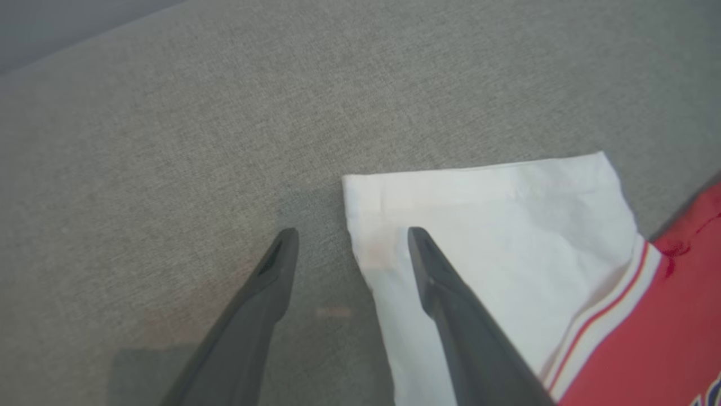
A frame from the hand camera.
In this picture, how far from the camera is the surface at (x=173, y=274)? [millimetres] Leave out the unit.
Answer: 113
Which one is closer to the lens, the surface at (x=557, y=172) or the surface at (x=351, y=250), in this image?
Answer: surface at (x=351, y=250)
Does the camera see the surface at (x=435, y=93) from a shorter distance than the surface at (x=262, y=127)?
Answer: no
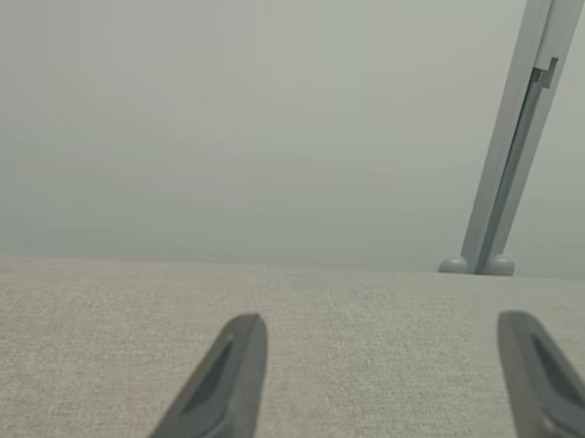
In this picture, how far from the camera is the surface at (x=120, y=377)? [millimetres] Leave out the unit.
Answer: 293
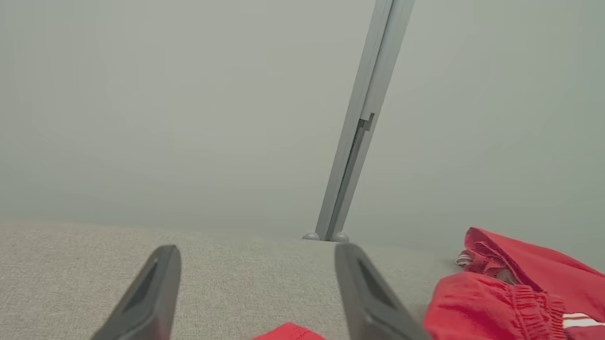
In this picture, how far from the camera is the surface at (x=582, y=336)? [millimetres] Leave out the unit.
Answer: 377
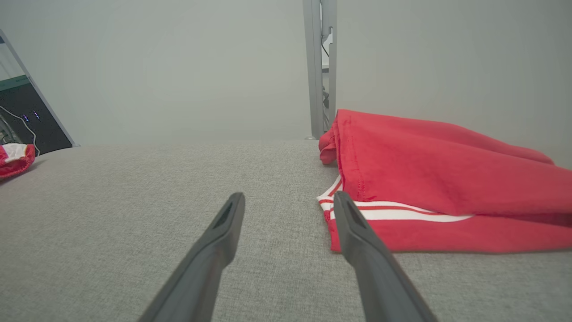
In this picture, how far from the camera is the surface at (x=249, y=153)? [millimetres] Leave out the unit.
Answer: 319
